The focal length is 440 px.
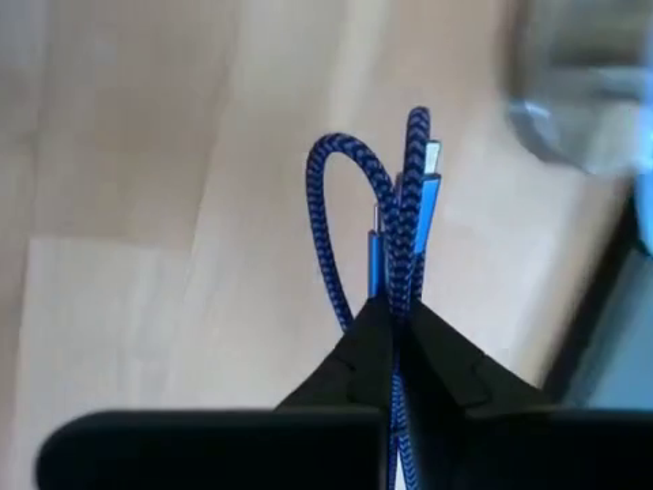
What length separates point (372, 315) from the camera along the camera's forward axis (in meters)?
0.093

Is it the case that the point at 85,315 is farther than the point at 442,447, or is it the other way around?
the point at 85,315

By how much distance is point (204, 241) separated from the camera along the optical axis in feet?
0.524

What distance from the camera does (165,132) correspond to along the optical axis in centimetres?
14.4

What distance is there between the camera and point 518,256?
8.11 inches

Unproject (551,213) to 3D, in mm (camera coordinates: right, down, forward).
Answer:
(107, -15, 203)

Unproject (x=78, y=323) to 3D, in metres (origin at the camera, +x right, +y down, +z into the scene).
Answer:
(-0.084, 0.027, 0.156)

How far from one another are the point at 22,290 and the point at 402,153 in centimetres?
13.8

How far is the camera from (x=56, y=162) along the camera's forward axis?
13.8 cm

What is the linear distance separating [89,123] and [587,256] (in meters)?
0.225

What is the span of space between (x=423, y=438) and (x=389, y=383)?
0.019 m

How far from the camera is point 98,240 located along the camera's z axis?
0.149m

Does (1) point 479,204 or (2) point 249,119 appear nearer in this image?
(2) point 249,119

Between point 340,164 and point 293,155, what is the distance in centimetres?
1.8

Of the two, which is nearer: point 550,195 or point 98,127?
point 98,127

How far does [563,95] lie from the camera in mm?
162

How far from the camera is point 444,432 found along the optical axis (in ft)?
0.218
